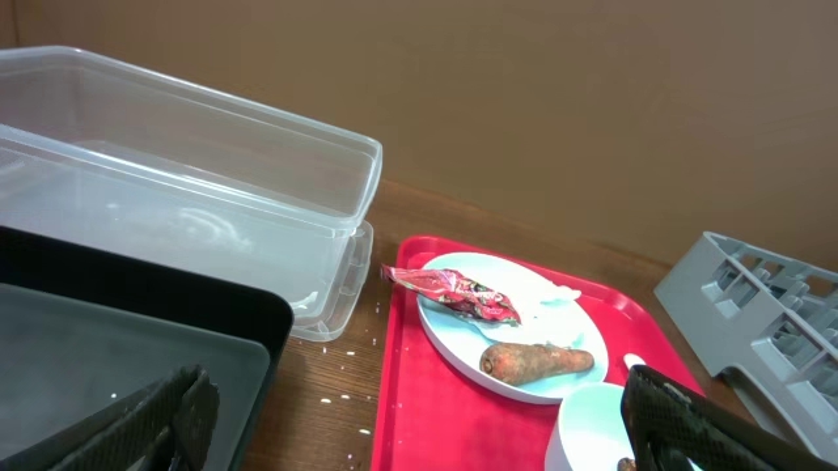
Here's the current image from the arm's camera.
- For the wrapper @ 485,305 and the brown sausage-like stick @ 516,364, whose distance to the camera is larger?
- The wrapper
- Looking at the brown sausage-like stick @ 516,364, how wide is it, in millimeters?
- About 26 mm
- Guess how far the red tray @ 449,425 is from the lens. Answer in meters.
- About 0.291 m
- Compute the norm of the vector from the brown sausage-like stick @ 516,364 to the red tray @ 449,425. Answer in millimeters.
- About 67 mm
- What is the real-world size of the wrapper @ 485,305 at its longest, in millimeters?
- About 105 mm
